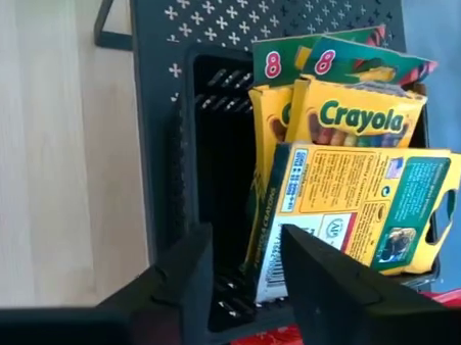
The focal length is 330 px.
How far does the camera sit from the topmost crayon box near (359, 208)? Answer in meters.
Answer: Approximately 0.146 m.
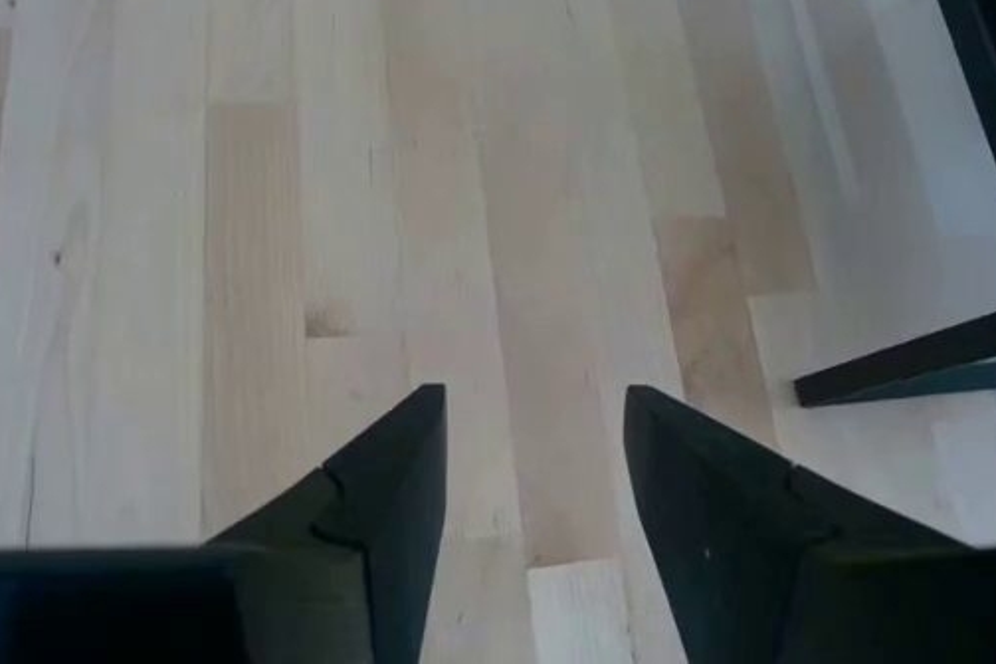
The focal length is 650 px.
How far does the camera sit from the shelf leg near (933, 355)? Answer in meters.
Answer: Approximately 0.256 m.
